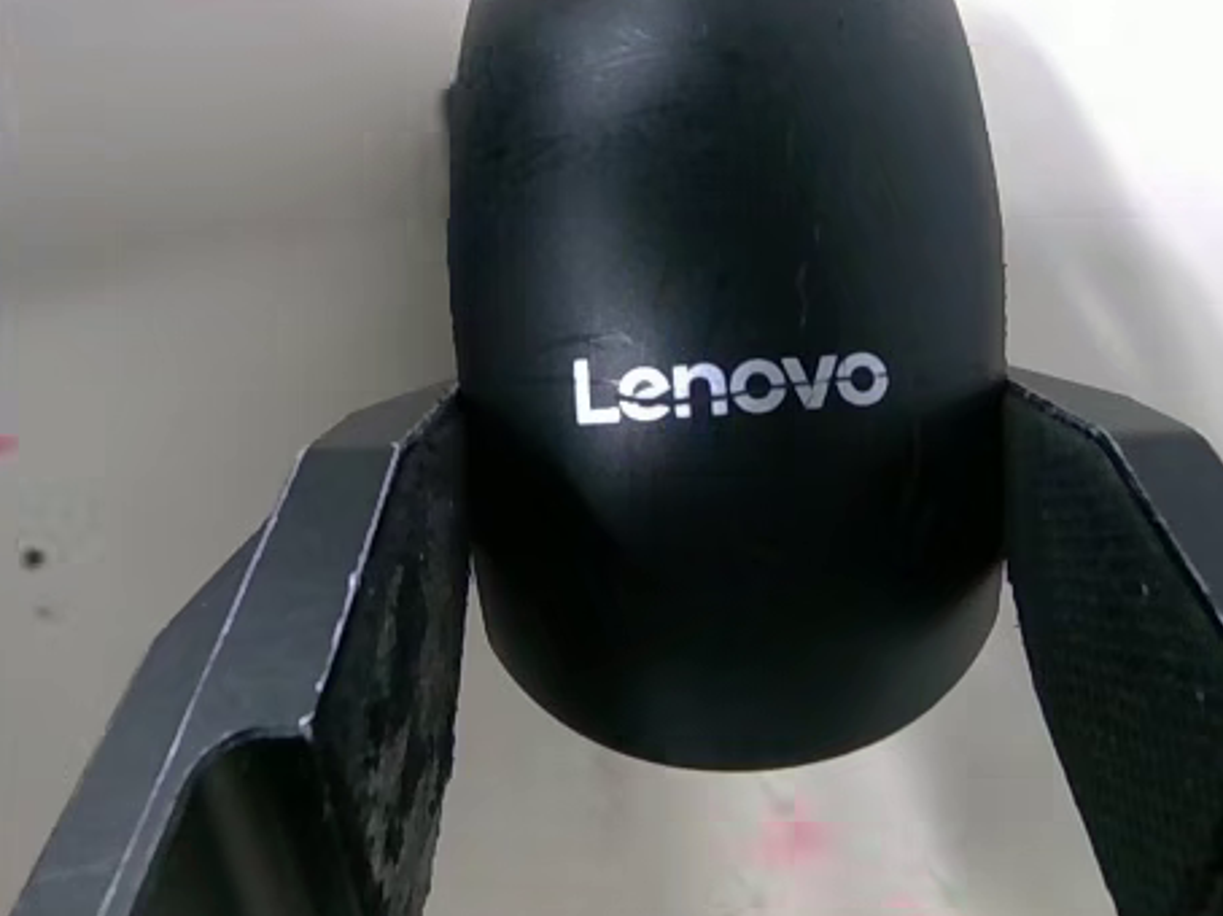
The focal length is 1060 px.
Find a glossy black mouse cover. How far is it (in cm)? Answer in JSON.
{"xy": [725, 268], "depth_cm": 8.7}
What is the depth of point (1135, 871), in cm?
6.9
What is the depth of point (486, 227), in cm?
9.6
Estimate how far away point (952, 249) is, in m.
0.09
